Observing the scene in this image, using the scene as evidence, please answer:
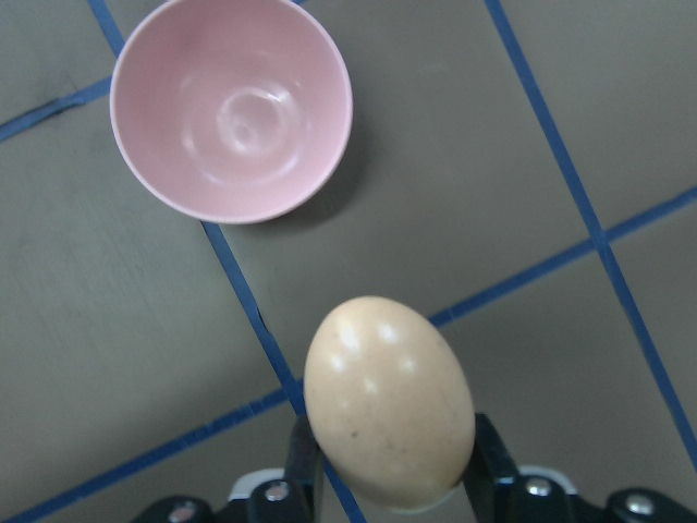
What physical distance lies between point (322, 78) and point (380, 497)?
0.241 m

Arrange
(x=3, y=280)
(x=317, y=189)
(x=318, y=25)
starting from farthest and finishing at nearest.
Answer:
(x=3, y=280), (x=317, y=189), (x=318, y=25)

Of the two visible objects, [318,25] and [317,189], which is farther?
[317,189]

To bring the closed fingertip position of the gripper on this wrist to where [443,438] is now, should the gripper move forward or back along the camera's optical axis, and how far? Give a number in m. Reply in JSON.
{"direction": "back", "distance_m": 0.028}

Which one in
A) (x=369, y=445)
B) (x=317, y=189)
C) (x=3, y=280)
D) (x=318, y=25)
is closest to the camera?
(x=369, y=445)

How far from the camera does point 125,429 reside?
0.338 meters

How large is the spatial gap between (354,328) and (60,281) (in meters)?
0.271

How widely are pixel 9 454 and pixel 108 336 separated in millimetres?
104

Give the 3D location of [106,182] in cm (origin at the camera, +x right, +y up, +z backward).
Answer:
(-16.3, 5.2, -33.3)

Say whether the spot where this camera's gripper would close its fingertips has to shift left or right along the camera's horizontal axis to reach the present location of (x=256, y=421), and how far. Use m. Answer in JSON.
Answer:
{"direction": "left", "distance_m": 0.077}

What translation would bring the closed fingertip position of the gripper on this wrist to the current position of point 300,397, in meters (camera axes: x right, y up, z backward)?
(-0.048, -0.034, -0.182)

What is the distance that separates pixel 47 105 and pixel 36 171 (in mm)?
44

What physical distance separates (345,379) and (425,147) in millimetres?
237

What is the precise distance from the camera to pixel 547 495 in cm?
10.9

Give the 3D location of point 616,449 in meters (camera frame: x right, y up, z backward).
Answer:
(0.186, -0.133, -0.354)

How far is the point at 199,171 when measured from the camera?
0.324 metres

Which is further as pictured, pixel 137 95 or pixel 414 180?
pixel 414 180

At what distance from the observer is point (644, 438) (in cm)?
35.5

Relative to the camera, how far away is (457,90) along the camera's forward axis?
13.41 inches

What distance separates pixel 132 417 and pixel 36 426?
0.064 m

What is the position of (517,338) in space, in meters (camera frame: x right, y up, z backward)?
(0.114, -0.054, -0.348)

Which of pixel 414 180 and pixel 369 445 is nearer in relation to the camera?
pixel 369 445

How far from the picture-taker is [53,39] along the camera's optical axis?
0.328 m

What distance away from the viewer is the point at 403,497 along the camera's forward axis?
13.3 centimetres

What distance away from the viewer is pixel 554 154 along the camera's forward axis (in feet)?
1.132

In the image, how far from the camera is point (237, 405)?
340mm

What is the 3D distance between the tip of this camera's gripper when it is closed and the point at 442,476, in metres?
0.030
